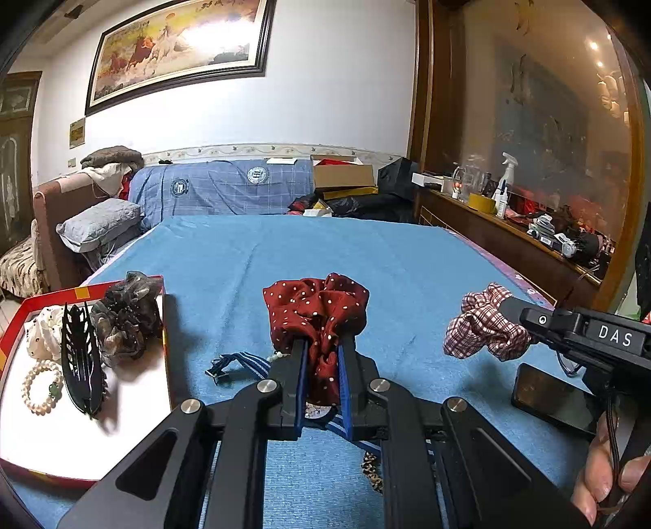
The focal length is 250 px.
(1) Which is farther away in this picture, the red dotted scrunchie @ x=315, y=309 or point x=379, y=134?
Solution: That would be point x=379, y=134.
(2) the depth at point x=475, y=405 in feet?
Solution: I'd estimate 0.6 feet.
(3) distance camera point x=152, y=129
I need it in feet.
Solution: Maybe 4.8 feet.
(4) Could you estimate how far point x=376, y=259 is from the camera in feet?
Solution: Around 1.5 feet.
